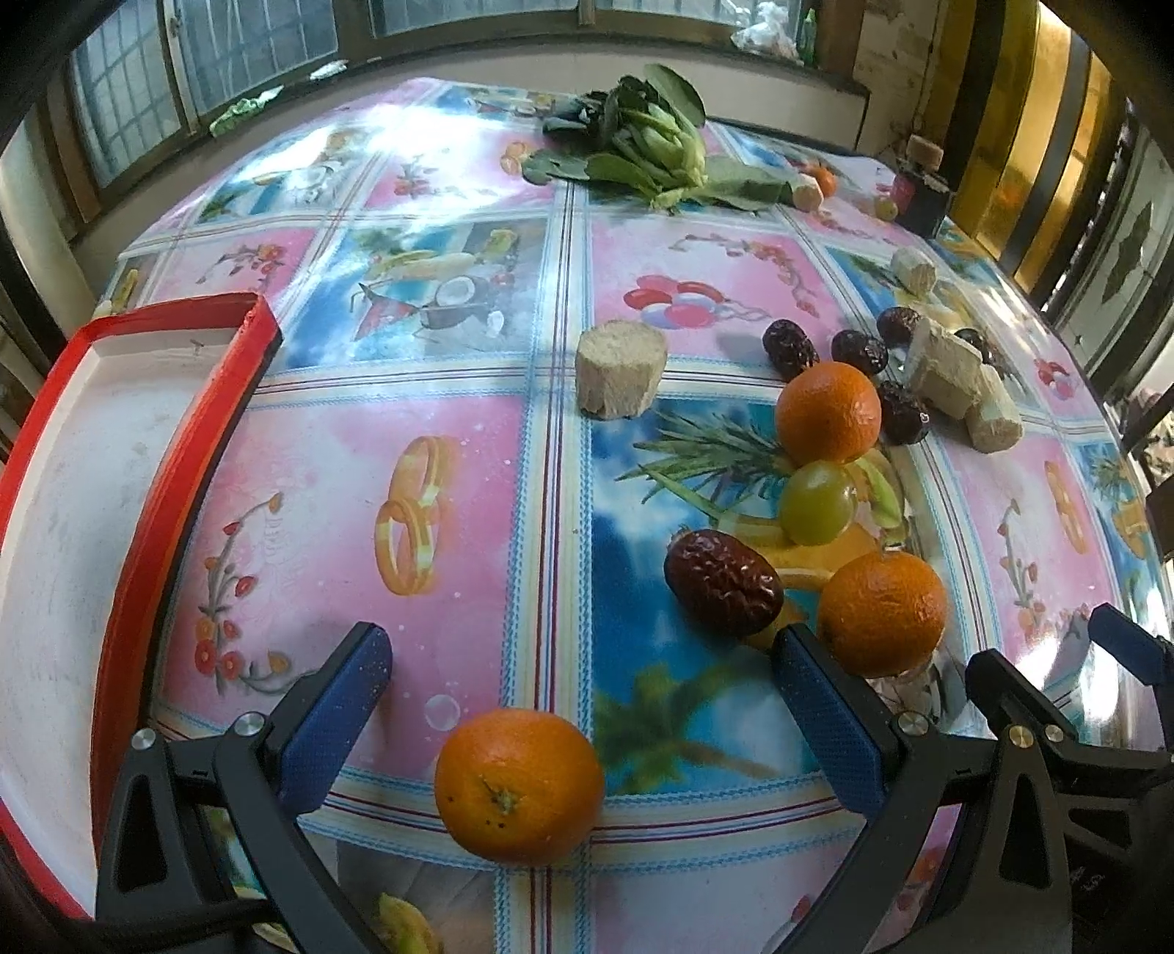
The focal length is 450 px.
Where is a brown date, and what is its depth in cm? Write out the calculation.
Pixel: (723, 584)
Edge pixels: (693, 617), (749, 548)
Size in the image = √((749 - 693)² + (617 - 548)²) = 89 px
Real size ≈ 2.0 cm
Distance from the camera = focal length · real size / size in the image = 450 · 2.0 / 89 = 10.1 cm
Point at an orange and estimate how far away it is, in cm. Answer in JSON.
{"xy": [519, 776], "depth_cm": 6.5}
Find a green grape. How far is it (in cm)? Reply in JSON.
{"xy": [817, 505], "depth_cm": 10.5}
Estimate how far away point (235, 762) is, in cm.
4.9
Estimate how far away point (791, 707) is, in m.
0.089
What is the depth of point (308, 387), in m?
0.147
